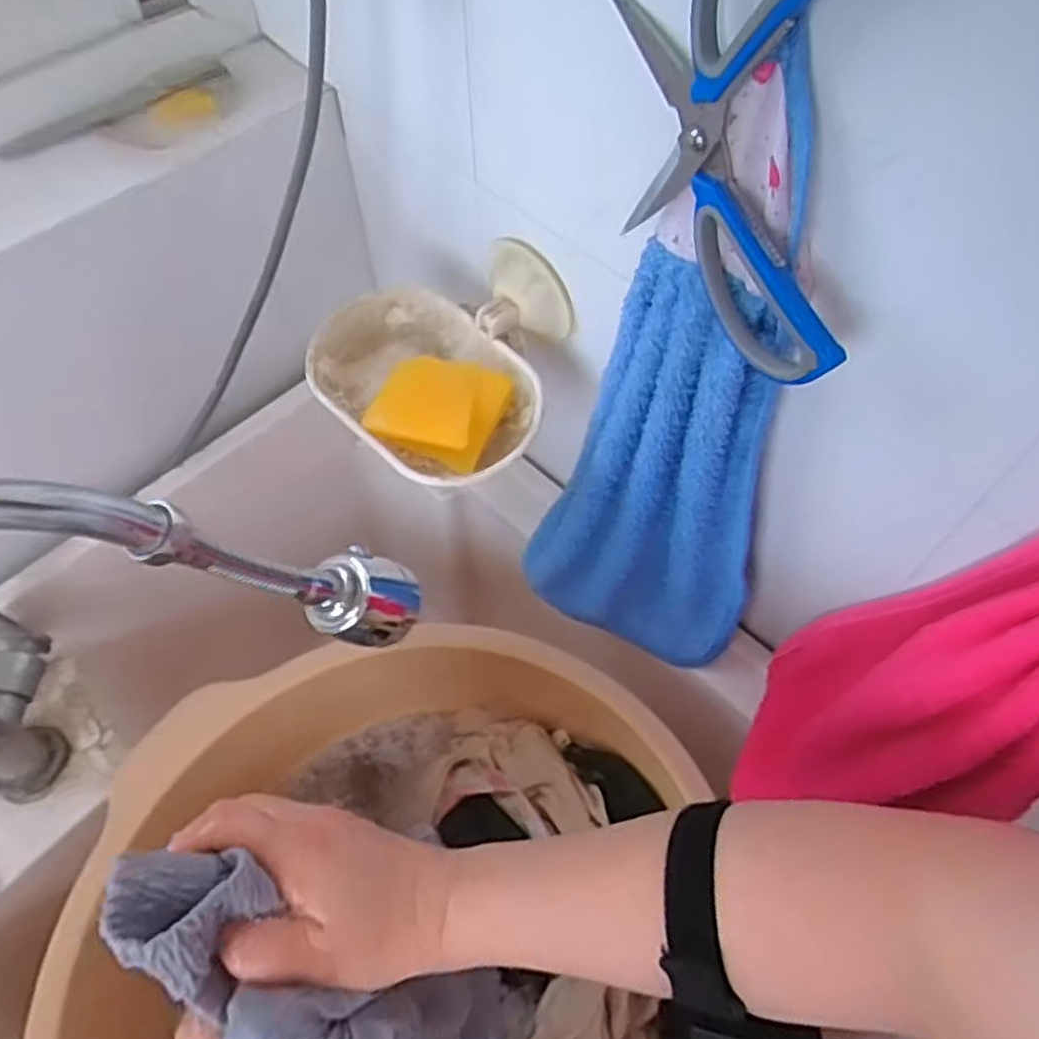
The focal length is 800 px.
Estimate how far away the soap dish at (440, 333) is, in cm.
44.5
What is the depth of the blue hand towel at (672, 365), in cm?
40.5
